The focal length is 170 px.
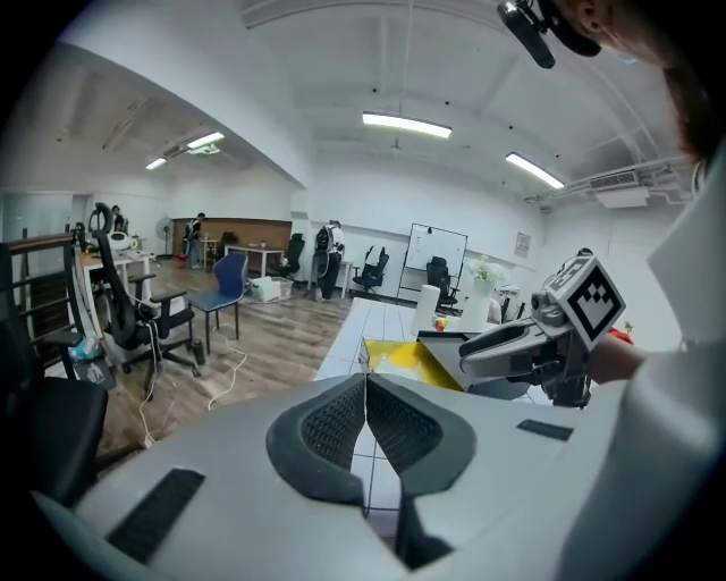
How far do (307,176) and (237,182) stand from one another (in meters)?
2.30

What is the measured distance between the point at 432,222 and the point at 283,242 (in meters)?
3.46

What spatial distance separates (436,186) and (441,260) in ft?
5.27

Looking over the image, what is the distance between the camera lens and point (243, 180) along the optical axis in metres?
3.53

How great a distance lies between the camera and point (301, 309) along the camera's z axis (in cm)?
253.2

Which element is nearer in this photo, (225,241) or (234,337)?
(234,337)

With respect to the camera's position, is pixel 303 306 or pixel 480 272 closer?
pixel 480 272

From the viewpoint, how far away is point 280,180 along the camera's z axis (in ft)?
11.47

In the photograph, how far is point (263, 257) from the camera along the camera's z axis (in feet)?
10.61

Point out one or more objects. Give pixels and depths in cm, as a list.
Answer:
- yellow container [399,358]: 40.8 cm

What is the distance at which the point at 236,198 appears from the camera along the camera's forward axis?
11.924ft

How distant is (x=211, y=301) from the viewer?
4.018ft

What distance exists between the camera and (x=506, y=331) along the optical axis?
7.56 inches

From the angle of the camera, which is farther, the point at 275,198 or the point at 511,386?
the point at 275,198

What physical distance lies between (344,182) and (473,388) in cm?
403.6

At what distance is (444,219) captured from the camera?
3.28 metres

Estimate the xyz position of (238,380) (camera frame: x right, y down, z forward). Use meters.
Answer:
(-0.923, 0.668, 1.007)

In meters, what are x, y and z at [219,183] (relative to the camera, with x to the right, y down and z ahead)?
(-4.154, -3.064, 3.559)
